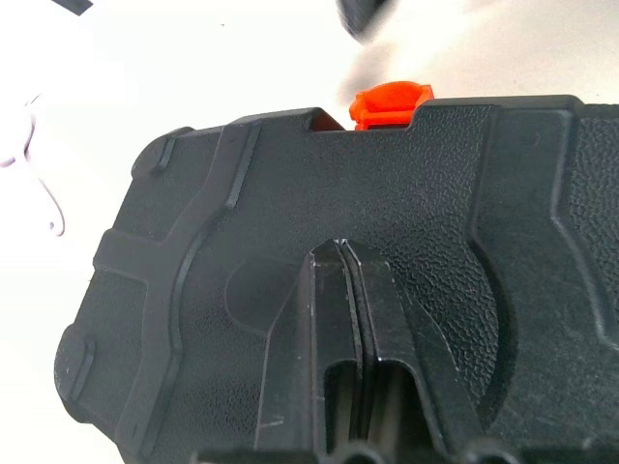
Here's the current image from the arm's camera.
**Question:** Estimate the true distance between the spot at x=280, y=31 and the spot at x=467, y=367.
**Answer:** 225 millimetres

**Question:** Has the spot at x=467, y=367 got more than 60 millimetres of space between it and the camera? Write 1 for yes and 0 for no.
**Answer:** 1

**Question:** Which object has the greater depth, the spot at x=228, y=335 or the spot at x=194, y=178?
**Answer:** the spot at x=194, y=178

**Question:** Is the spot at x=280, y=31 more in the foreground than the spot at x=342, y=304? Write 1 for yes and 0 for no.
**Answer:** 0

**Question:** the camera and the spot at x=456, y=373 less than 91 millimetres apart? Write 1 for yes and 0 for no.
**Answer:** 1

